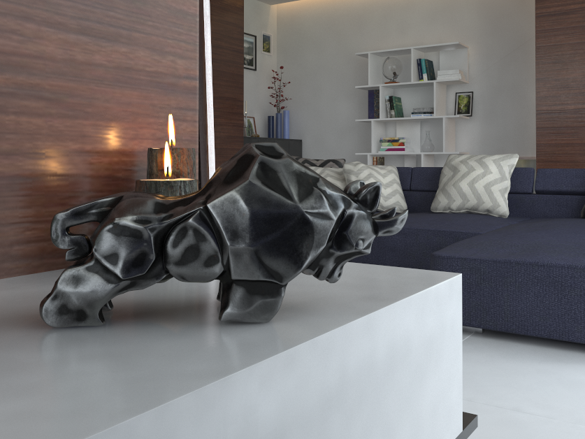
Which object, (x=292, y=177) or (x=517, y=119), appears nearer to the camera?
(x=292, y=177)

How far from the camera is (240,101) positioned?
6245 millimetres

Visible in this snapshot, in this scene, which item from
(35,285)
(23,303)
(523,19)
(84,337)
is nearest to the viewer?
(84,337)

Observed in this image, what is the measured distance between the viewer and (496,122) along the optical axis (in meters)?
5.97

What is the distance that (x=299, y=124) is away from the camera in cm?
731

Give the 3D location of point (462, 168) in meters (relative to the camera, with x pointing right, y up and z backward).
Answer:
(1.07, 0.32, -3.85)

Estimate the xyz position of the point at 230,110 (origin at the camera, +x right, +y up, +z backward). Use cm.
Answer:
(-62, 110, -613)

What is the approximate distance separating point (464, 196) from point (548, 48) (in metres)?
1.68

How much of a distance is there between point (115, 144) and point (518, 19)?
5.78 meters

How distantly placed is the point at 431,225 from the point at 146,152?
2.61 metres

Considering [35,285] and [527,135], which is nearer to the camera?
[35,285]

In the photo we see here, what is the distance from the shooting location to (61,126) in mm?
770

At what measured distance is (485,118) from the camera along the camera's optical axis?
603 centimetres

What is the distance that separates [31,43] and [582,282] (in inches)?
74.4

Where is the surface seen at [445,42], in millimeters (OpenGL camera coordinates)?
(1585, 1828, -6192)

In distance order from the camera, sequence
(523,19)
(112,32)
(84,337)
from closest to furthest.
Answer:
(84,337) < (112,32) < (523,19)

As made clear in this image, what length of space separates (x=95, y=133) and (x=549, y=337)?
1819mm

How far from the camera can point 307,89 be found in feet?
23.6

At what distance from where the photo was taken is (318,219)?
500mm

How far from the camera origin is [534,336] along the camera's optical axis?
2294mm

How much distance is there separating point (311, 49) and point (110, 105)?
6585 millimetres

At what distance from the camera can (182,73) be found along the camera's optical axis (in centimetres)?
93

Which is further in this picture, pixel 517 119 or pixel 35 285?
pixel 517 119
